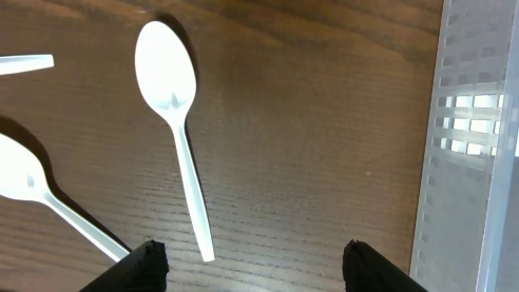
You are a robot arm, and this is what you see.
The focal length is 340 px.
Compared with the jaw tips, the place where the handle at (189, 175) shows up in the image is higher.
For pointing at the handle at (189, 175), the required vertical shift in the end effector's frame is down.
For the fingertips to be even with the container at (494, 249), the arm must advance 54 mm.
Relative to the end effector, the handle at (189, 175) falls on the left.
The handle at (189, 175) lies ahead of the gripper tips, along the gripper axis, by 135 mm.
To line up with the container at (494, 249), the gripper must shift right.
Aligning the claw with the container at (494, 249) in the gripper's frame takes 118 mm right and 49 mm down.
